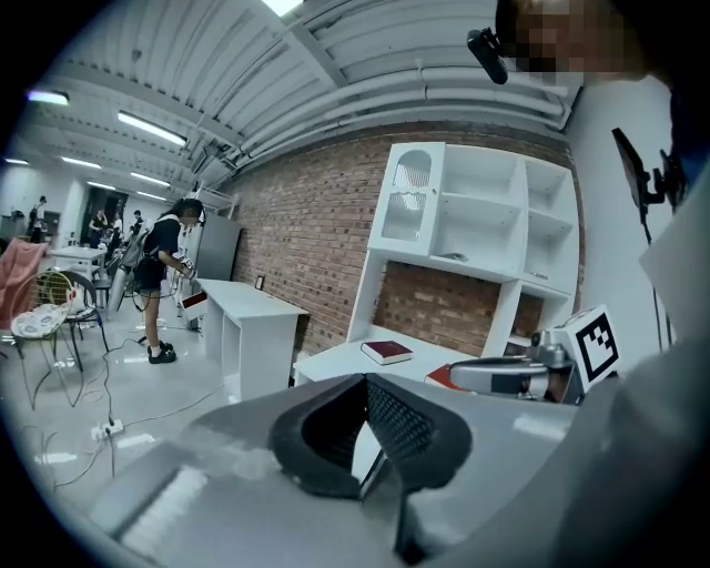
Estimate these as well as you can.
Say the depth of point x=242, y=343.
Maybe 873mm.
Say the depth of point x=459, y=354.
Maybe 809mm.
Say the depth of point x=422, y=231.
Maybe 701mm.
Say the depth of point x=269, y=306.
Maybe 1192mm.
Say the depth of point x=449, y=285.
Maybe 917mm.
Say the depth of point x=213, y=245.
Maybe 1646mm.
